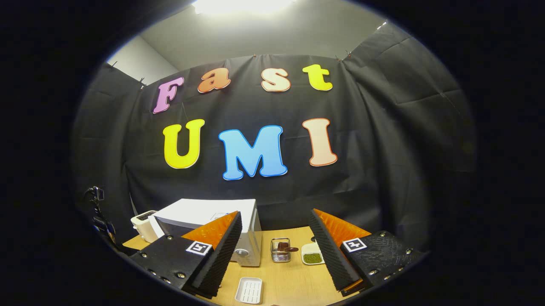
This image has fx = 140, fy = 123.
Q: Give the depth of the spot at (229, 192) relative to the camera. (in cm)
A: 68.1 centimetres or so.
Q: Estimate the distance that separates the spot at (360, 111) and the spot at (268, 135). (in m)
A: Straight line: 0.620 metres.
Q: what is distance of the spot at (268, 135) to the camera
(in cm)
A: The camera is 71.7 centimetres from the spot at (268, 135).
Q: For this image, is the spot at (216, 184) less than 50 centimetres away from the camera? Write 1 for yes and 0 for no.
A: 0
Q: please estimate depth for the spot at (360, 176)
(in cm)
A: Its depth is about 69.0 centimetres.
